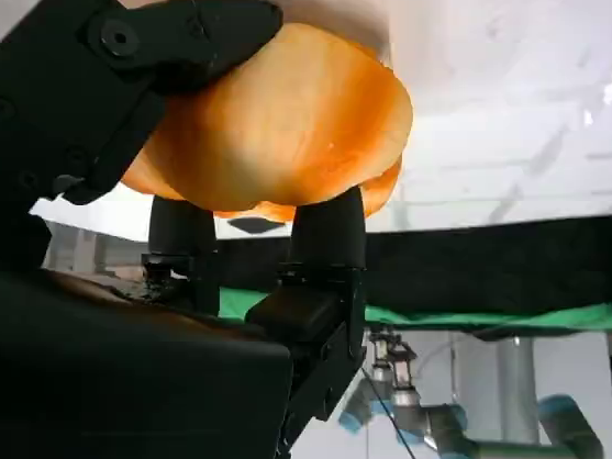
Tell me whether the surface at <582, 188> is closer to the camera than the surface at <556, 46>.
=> nope
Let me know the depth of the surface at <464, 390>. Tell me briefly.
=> Approximately 183.7 centimetres.
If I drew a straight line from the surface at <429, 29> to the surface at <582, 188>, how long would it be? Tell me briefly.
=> Roughly 24.1 centimetres in a straight line.
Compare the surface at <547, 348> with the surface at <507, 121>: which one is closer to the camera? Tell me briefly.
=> the surface at <507, 121>
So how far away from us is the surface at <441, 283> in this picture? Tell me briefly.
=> I'd say 79.1 centimetres.
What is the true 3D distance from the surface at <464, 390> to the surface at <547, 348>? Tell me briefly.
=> About 40.5 centimetres.
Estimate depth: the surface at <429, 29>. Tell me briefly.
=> 14.7 centimetres.
